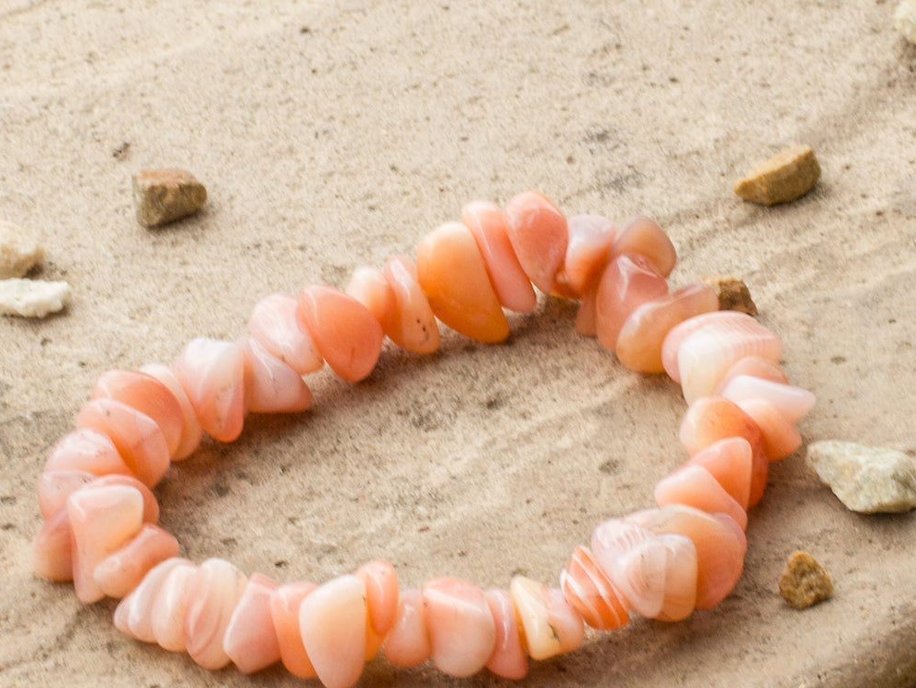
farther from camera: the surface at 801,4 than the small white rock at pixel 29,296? yes
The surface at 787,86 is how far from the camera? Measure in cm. Roughly 26.4 centimetres.
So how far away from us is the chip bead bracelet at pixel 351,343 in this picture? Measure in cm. Estimated at 22.5 centimetres.
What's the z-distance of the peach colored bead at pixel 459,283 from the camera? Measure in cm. Roughly 22.8 centimetres.
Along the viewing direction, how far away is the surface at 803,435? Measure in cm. Roughly 21.7 centimetres from the viewpoint.
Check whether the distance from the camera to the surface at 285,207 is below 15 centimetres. no
